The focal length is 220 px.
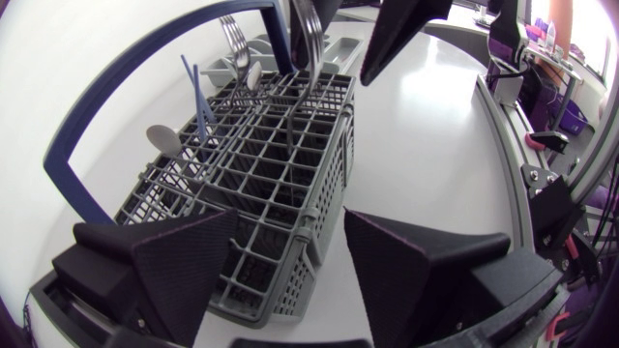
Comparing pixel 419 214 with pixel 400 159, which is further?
pixel 400 159

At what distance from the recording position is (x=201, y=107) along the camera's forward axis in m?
0.185

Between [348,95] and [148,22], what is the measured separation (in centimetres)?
71.9

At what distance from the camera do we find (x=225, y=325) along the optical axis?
0.164 metres

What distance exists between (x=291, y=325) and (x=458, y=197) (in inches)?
9.33

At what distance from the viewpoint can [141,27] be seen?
46.5 centimetres

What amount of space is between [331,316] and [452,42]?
2346 millimetres

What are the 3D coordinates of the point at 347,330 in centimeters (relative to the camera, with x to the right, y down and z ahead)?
(4.3, 15.6, 15.0)

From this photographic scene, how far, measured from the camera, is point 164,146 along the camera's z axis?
0.162 metres

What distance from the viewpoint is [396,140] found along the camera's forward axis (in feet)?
0.980

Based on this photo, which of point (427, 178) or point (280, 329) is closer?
point (280, 329)

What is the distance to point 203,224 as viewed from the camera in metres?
0.071

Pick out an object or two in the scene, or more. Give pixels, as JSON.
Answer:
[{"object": "basket", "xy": [261, 165]}, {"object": "white spoon", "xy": [162, 140]}]

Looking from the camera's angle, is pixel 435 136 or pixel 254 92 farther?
pixel 435 136

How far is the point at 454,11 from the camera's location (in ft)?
3.703

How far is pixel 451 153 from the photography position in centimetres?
26.4

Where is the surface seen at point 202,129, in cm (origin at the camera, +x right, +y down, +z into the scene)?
(-8.7, -2.6, 18.1)

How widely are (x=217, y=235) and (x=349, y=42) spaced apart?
611mm
